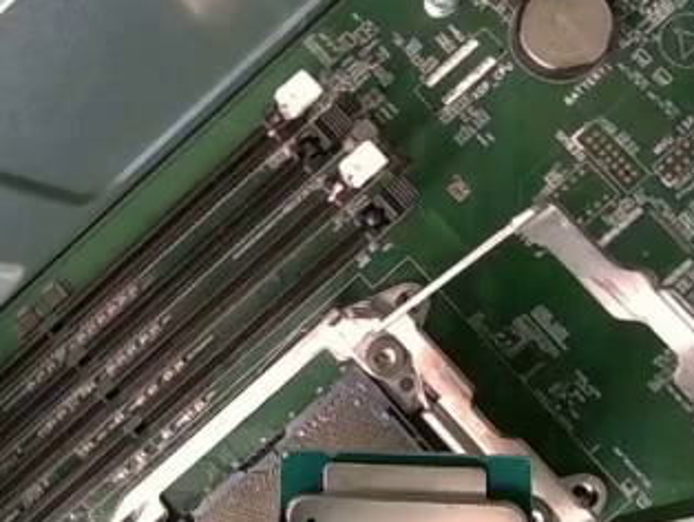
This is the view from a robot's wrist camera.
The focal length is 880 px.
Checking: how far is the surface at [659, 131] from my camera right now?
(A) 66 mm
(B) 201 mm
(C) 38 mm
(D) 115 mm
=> B
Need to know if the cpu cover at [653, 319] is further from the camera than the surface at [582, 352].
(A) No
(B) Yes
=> A
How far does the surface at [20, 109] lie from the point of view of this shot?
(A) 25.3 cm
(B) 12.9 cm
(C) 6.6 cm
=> B
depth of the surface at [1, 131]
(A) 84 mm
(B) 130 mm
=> B
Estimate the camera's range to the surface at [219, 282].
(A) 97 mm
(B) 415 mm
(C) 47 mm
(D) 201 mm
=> D
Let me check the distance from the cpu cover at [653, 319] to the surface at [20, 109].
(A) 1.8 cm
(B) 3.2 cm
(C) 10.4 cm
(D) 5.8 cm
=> C
